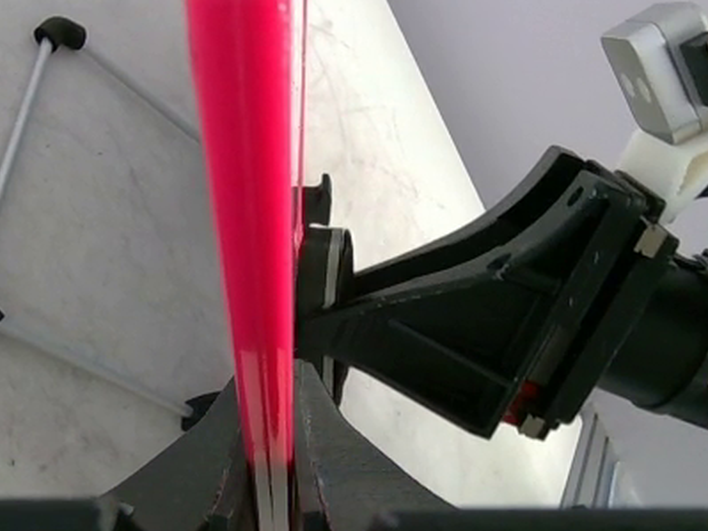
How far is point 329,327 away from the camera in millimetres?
269

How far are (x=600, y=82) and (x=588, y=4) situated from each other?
80 mm

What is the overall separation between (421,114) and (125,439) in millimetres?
539

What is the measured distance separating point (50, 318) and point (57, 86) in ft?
0.357

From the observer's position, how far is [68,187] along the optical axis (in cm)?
27.1

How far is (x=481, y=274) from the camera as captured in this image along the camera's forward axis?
0.254m

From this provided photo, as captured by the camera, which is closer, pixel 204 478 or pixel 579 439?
pixel 204 478

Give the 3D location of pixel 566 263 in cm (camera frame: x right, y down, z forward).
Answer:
(7.2, 0.0, 24.8)

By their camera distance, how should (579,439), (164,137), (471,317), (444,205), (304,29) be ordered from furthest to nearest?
(579,439) → (444,205) → (304,29) → (164,137) → (471,317)

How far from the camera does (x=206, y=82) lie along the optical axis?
55 millimetres

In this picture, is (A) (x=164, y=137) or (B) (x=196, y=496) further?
(A) (x=164, y=137)

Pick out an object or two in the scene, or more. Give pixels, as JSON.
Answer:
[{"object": "thin wire stand", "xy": [13, 144]}]

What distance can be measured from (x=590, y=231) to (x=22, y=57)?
0.755 feet

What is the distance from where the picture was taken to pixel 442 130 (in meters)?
0.758

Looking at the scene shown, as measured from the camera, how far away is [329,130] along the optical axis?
0.511m

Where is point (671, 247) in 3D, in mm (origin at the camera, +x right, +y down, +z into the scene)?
(104, -5, 240)

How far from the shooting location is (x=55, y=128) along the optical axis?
27.8 centimetres

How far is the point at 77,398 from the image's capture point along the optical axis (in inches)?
9.30
